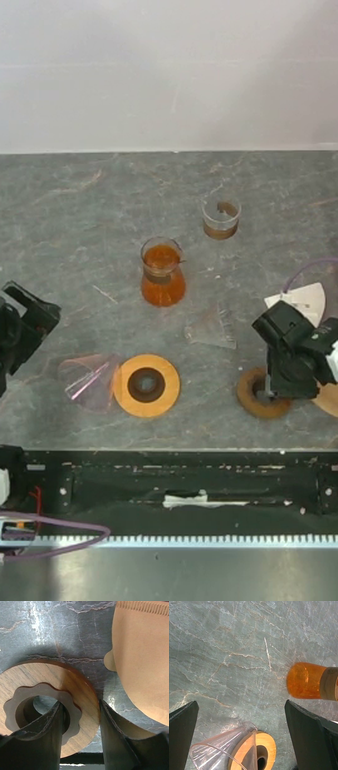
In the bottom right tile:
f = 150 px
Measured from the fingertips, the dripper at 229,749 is 166 mm away.
